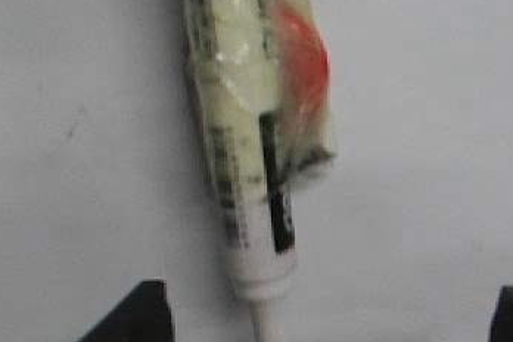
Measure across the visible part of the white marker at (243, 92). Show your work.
Real span ~ 1.6 cm
Opposite edges: (198, 99), (281, 87)
Apparent span = sqrt((281 - 198)**2 + (99 - 87)**2) = 84 px
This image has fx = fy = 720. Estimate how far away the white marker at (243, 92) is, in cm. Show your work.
Distance from the camera = focal length * real span / apparent span = 720 * 1.6 / 84 = 13.7 cm
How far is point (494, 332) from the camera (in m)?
0.109
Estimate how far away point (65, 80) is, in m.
0.157
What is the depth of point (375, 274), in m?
0.169
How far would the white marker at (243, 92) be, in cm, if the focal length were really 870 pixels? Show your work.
Distance from the camera = focal length * real span / apparent span = 870 * 1.6 / 84 = 16.6 cm
